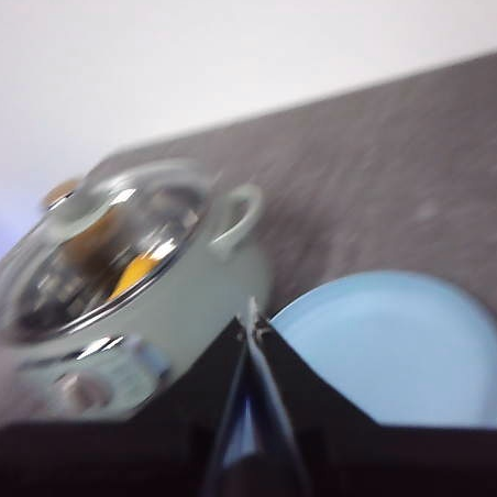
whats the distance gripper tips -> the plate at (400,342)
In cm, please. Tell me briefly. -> The distance from the fingertips to the plate at (400,342) is 28.0 cm.
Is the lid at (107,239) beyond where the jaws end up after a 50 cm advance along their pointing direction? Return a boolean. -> false
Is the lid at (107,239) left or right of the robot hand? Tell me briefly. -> In this image, the lid at (107,239) sits on the gripper's left.
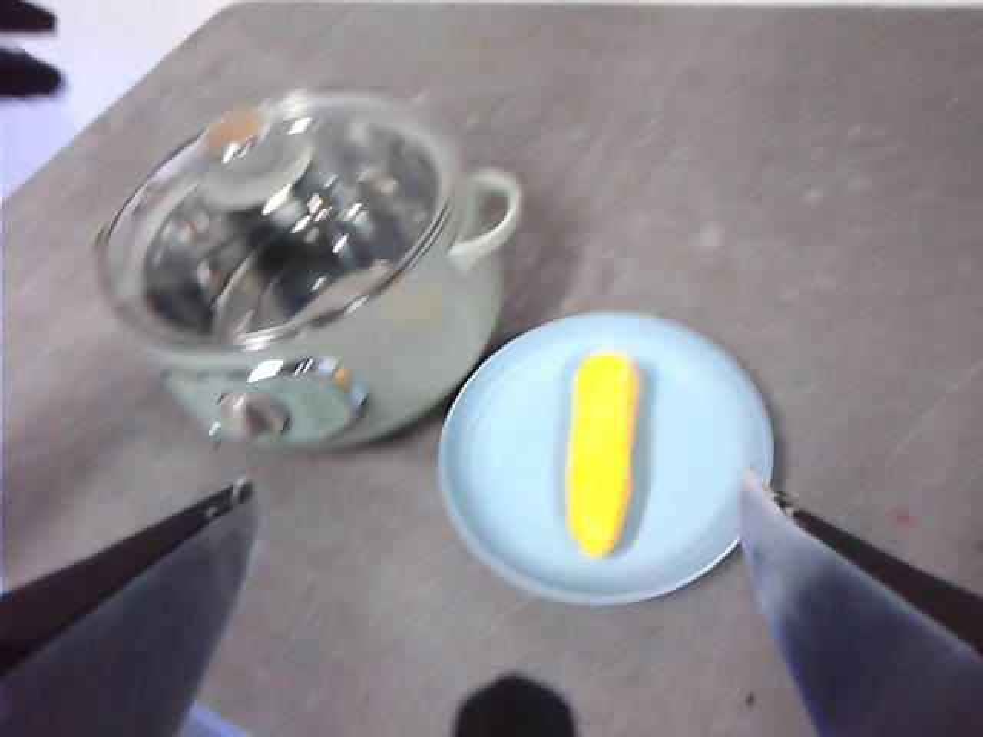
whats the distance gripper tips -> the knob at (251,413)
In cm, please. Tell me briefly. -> The distance from the fingertips to the knob at (251,413) is 31.0 cm.
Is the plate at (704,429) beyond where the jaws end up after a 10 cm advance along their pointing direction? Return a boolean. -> true
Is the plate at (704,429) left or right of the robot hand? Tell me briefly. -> In this image, the plate at (704,429) sits on the gripper's right.
